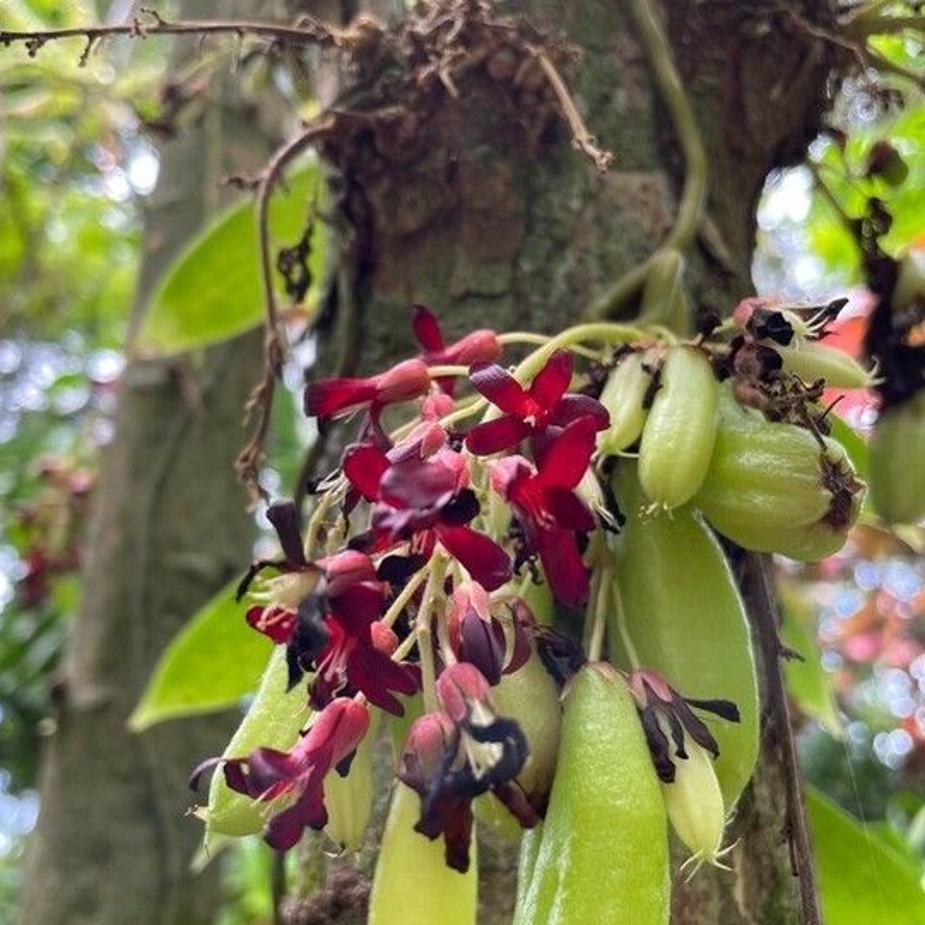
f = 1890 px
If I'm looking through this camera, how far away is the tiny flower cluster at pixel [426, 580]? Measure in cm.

I'd say 31.1 centimeters.

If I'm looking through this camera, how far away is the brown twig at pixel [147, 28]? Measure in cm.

I'd say 39.9 centimeters.

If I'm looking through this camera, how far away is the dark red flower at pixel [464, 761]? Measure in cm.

I'd say 28.5 centimeters.

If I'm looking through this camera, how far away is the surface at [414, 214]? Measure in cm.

I'd say 42.3 centimeters.

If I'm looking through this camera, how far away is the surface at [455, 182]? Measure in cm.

I'd say 41.8 centimeters.

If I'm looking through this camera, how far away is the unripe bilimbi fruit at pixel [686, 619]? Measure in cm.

I'd say 32.8 centimeters.

